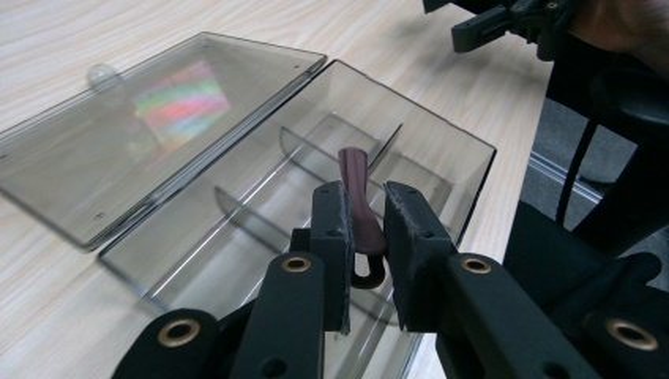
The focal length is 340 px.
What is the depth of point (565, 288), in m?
0.34
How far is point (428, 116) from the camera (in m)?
0.23
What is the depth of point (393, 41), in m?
0.35
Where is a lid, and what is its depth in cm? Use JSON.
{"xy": [98, 160], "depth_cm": 20.4}
